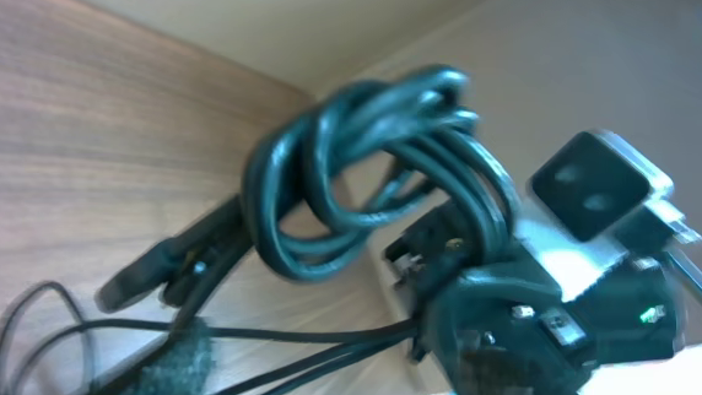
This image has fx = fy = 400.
The surface at x=551, y=309 lies at roughly 7.0in from the camera.
The real-world distance between the surface at x=457, y=151 and the surface at x=551, y=309 is approximately 4.0in.
For the surface at x=211, y=101 versus the surface at x=457, y=151, closer to the camera is the surface at x=457, y=151.
The image puts the surface at x=7, y=126 at a depth of 14.9in.
The surface at x=335, y=325 is at a depth of 28.9in.
The surface at x=563, y=10 appears at a camera distance of 32.7in.
